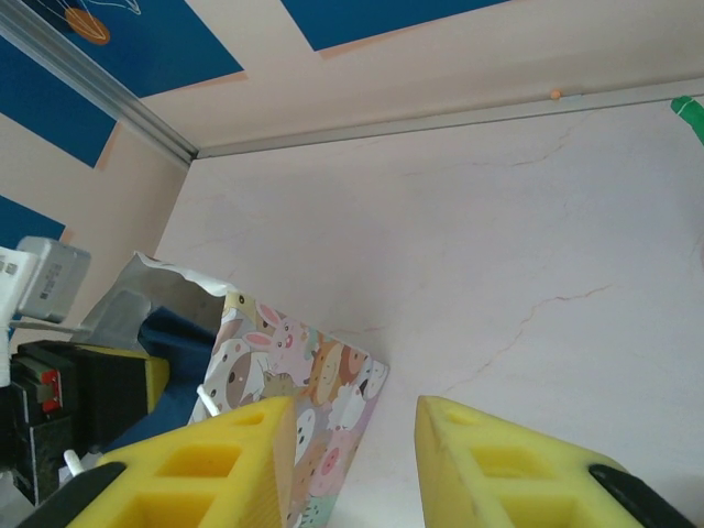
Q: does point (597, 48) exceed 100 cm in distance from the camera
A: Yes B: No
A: B
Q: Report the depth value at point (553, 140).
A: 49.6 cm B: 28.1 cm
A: A
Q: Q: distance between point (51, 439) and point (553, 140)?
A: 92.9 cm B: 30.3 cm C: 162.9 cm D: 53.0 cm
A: D
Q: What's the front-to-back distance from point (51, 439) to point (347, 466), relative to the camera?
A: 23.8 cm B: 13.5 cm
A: A
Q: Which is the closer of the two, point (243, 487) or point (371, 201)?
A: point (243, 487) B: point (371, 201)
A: A
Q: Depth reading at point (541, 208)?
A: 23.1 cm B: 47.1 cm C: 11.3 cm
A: B
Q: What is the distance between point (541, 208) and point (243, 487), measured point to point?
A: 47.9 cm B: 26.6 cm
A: A
